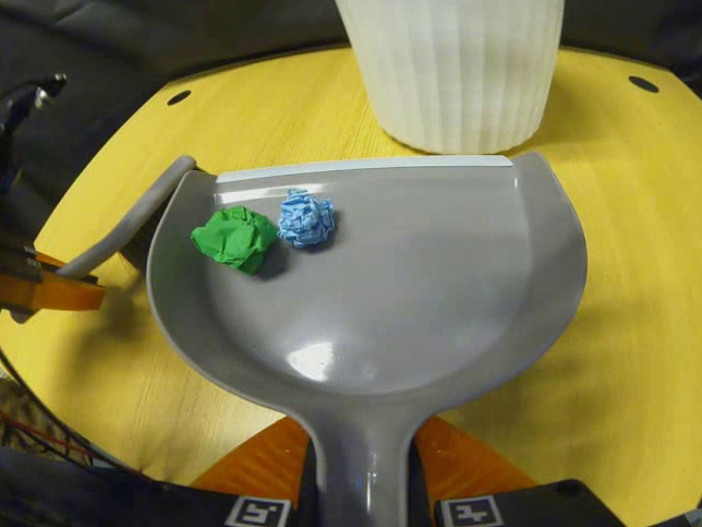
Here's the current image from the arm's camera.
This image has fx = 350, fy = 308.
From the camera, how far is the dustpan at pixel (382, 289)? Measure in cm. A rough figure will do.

about 16 centimeters

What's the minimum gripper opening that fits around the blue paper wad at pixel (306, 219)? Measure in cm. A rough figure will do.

about 3 centimeters

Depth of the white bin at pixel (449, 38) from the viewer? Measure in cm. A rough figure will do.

about 17 centimeters

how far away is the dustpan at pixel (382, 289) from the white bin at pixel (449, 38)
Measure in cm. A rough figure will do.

about 18 centimeters

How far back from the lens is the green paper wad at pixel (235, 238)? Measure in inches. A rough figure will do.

about 7 inches

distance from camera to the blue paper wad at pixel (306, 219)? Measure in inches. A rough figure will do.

about 7 inches

